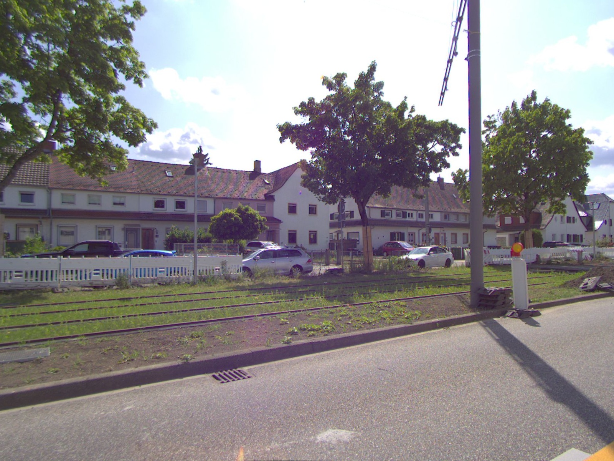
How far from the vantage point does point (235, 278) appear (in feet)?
48.2

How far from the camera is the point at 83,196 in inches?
1107

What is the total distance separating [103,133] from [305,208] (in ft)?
82.8

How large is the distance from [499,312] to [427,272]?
388 inches

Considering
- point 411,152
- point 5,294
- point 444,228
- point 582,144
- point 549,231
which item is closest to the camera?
point 5,294

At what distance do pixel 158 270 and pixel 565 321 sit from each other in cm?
1216

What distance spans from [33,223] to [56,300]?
2115 cm

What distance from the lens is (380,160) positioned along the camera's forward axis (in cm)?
1778

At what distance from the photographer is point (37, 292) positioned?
10586mm

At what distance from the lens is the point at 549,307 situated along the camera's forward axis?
8908 mm

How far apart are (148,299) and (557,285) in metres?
12.4

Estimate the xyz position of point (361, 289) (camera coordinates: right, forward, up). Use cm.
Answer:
(164, 1153, -173)

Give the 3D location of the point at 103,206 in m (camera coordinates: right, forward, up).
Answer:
(-15.94, 28.88, 1.85)

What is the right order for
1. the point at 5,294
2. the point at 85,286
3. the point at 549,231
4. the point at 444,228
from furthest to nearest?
1. the point at 549,231
2. the point at 444,228
3. the point at 85,286
4. the point at 5,294

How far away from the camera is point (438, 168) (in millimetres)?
21163

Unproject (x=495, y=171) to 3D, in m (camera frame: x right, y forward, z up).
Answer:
(12.67, 26.11, 3.79)

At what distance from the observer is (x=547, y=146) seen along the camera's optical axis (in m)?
25.8

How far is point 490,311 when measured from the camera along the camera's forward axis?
327 inches

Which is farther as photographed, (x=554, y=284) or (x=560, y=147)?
(x=560, y=147)

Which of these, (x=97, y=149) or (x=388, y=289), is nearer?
(x=388, y=289)

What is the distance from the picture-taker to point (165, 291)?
11.3m

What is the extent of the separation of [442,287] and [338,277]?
4.58 meters

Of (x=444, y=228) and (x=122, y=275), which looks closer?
(x=122, y=275)
